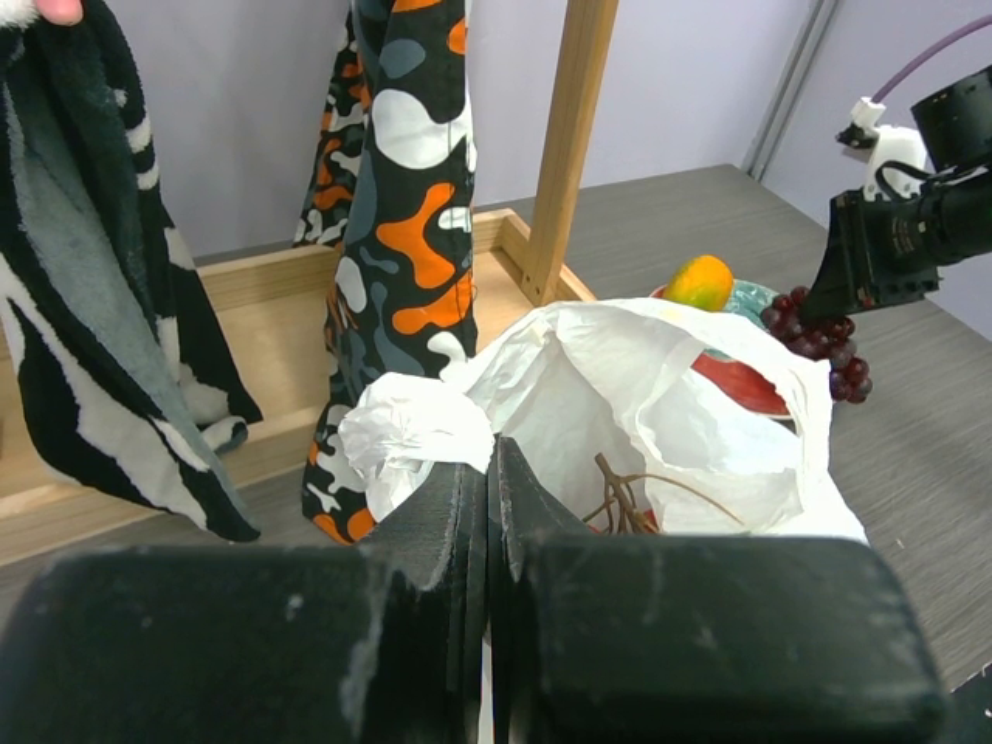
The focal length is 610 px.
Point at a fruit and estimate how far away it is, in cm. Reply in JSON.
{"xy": [825, 340], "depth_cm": 55.3}
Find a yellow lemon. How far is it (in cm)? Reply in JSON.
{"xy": [701, 285], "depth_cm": 62.2}
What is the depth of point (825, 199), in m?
0.92
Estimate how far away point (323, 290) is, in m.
0.66
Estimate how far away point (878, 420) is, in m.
0.61
